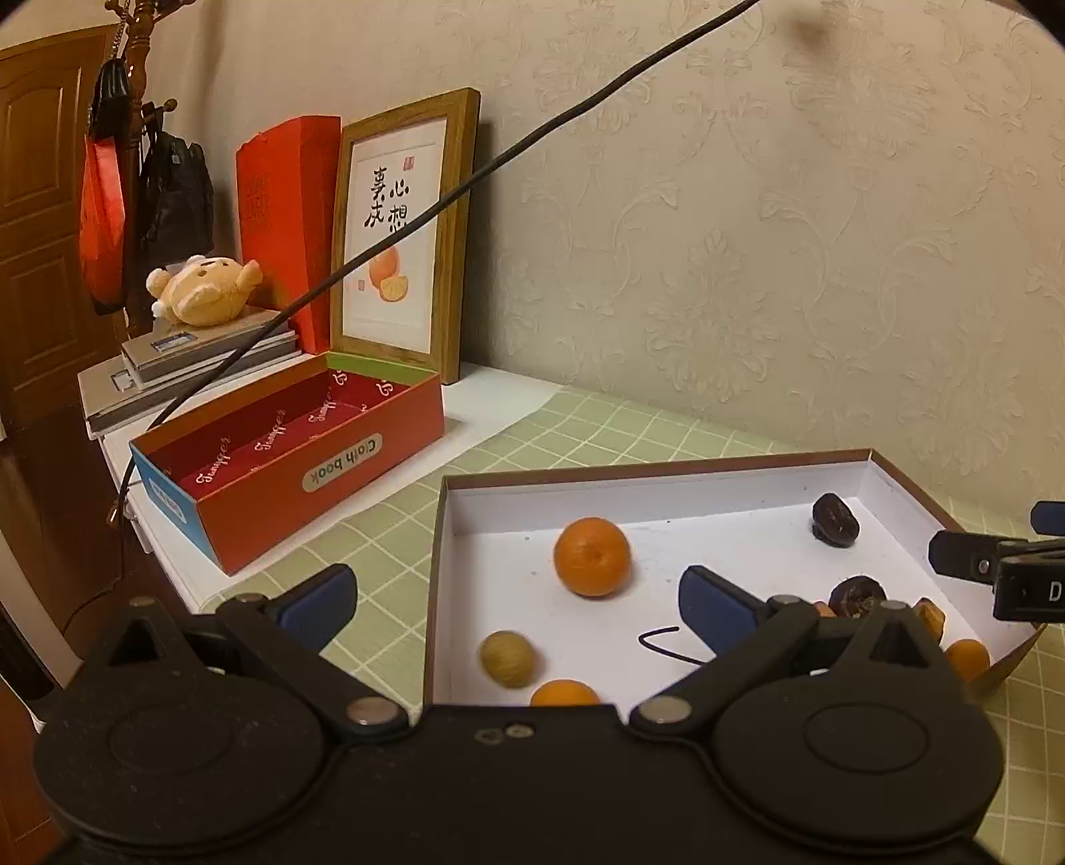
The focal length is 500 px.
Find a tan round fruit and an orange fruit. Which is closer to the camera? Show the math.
Tan round fruit: at (508, 656), depth ~ 20.8 cm
Orange fruit: at (593, 559), depth ~ 25.9 cm
Depths: 20.8 < 25.9
Answer: tan round fruit
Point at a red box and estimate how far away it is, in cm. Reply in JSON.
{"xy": [286, 170], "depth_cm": 58.2}
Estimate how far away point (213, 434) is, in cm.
41.3
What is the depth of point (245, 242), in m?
0.709
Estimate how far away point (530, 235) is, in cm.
52.6
